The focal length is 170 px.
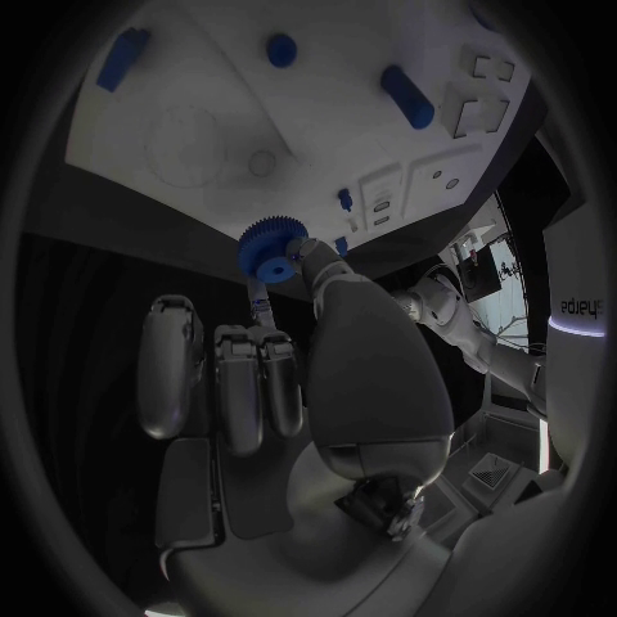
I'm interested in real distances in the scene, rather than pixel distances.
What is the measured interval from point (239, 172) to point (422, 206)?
27.5 cm

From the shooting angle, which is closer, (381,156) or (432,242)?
(381,156)

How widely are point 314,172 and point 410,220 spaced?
23.3cm

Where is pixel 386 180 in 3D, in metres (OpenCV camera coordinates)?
(0.095, -0.118, 0.166)

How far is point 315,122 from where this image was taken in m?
0.092

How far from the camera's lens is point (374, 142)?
123 mm

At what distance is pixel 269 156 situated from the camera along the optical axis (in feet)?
0.387

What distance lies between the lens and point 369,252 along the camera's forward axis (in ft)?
1.267

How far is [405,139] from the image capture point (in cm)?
12.1

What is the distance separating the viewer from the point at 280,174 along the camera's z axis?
0.138 metres

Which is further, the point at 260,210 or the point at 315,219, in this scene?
the point at 315,219

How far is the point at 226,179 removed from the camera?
0.402ft

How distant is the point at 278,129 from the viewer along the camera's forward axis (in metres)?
0.090

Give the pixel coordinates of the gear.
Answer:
(268, 248)

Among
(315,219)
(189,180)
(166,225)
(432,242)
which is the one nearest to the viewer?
(189,180)

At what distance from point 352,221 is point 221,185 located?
0.590 ft

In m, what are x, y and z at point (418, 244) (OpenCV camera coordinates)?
(0.326, -0.145, 0.418)

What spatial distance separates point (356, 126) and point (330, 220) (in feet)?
0.437
